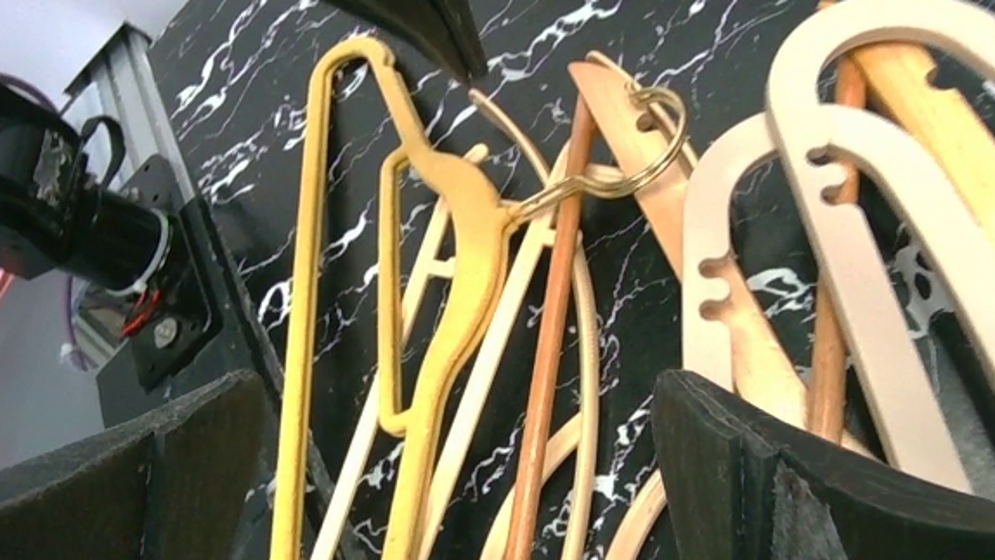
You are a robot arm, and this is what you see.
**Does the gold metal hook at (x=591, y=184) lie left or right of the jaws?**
Right for the gold metal hook at (x=591, y=184).

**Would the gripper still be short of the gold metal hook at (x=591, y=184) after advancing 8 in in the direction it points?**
no

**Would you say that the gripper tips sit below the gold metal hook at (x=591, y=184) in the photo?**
Yes.

